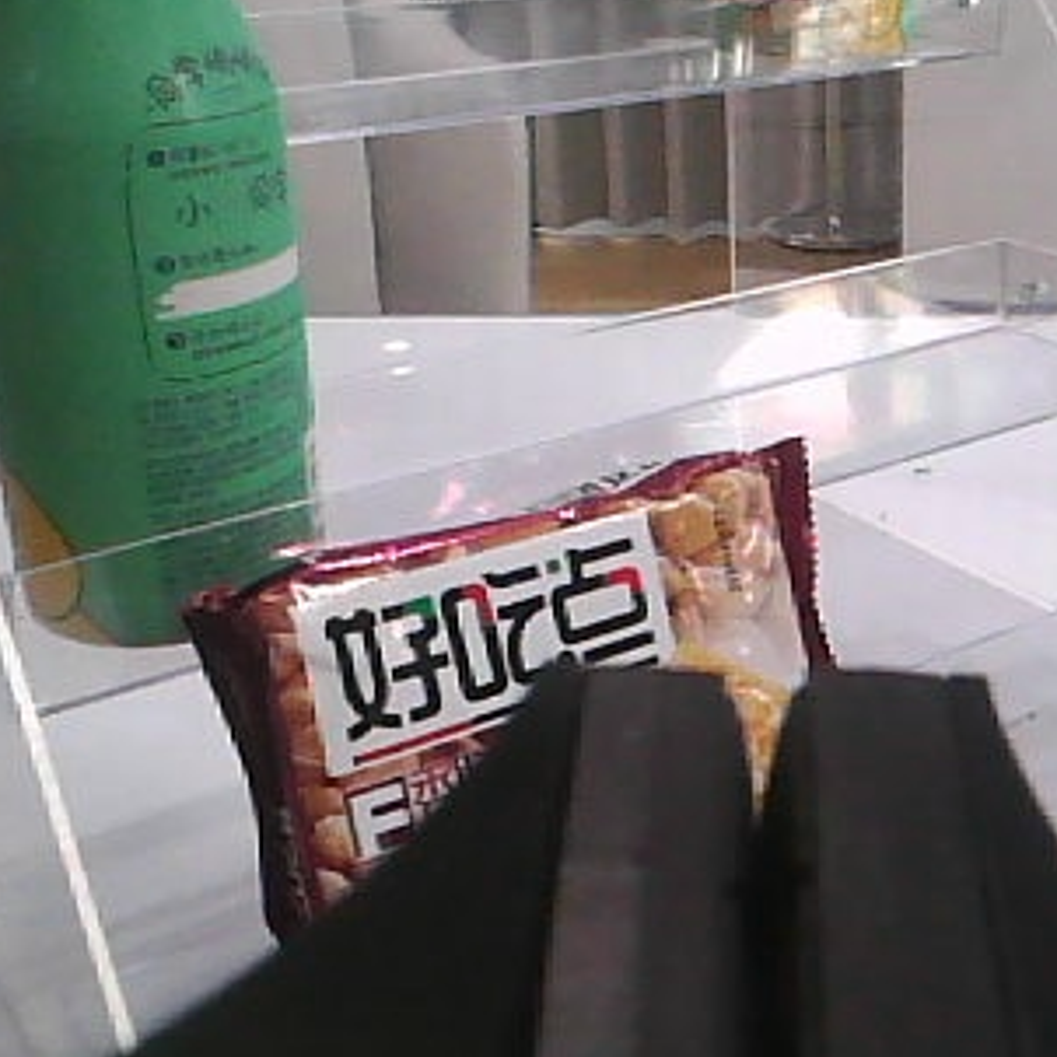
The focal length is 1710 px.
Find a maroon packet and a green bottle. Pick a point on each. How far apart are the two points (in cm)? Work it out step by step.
Maroon packet: at (369, 663), depth ~ 33.4 cm
Green bottle: at (113, 103), depth ~ 32.9 cm
Difference across the image ~ 11.8 cm
Depth difference = 33.4 - 32.9 = 0.5 cm
Distance = sqrt(difference across the image**2 + depth difference**2) = sqrt(11.8**2 + 0.5**2) = 11.8 cm
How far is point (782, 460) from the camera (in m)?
0.402
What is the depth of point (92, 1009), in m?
0.410
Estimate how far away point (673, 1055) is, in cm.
7.7
